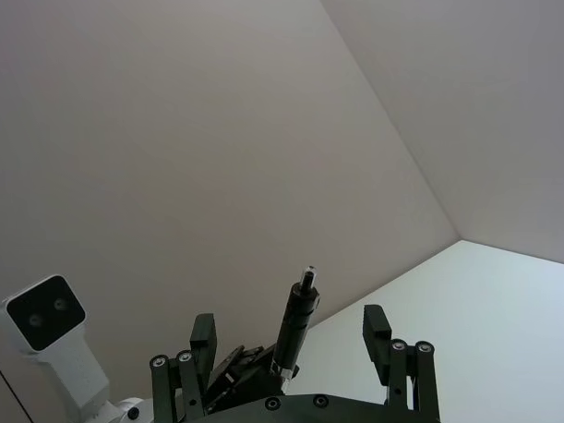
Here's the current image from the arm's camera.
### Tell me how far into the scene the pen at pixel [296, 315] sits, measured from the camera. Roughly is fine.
about 6 inches

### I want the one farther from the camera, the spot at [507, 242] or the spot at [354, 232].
the spot at [354, 232]

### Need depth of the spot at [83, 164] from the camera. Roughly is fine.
about 28 inches

